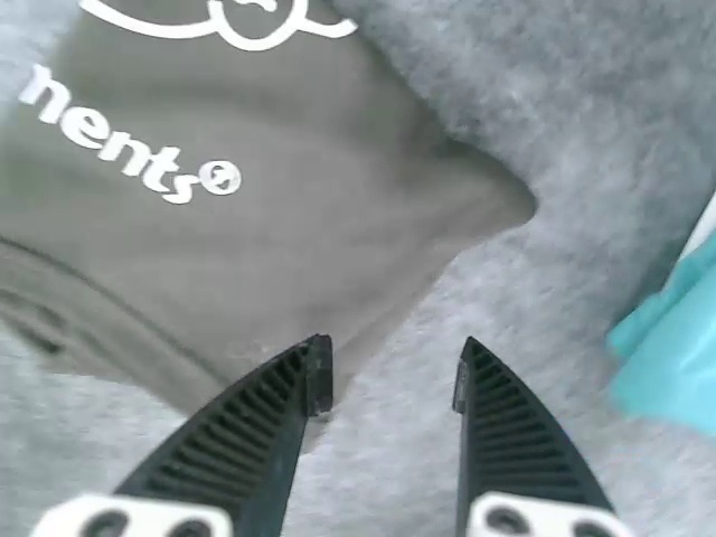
> Not the pixel distance, the real one: how far is the olive shirt @ (225,224) from point (536,368)?
Straight line: 150mm.
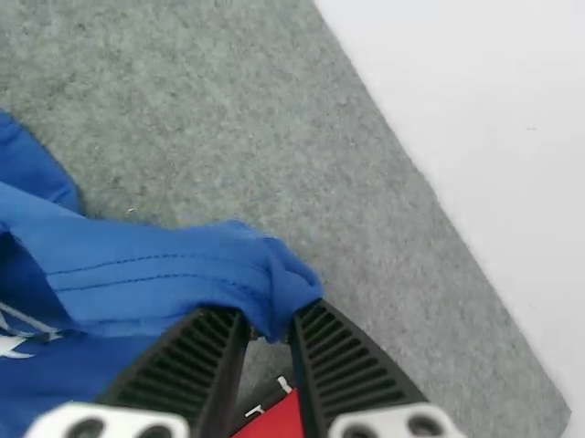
> Not the pixel distance, the real one: how far is point (303,109) from point (489,420)?
Straight line: 417mm.
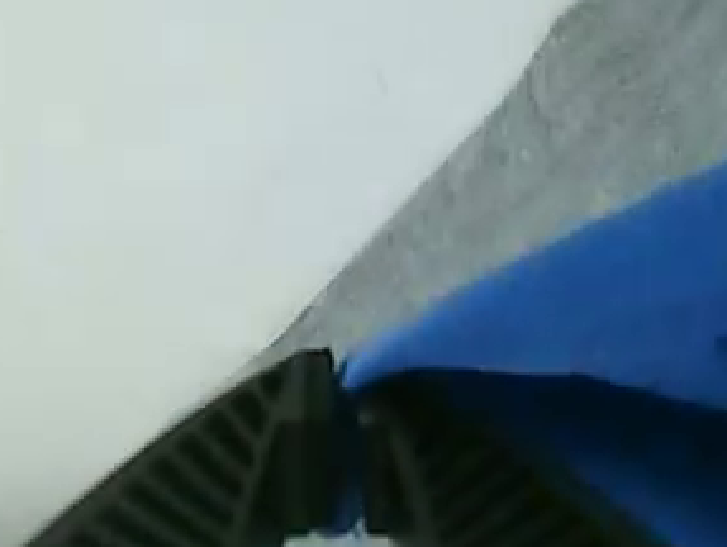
> Not the pixel distance, the real one: how far is point (320,312) from point (290,59)?
Straight line: 139mm.
